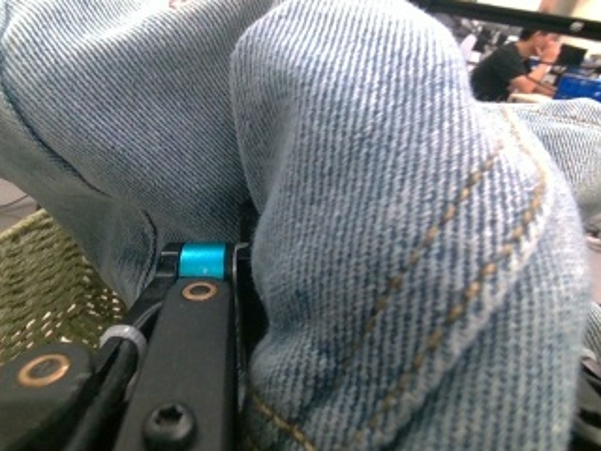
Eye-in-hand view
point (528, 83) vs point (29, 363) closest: point (29, 363)
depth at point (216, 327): 0.073 metres
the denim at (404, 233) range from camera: 0.062 metres
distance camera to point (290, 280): 0.069 metres
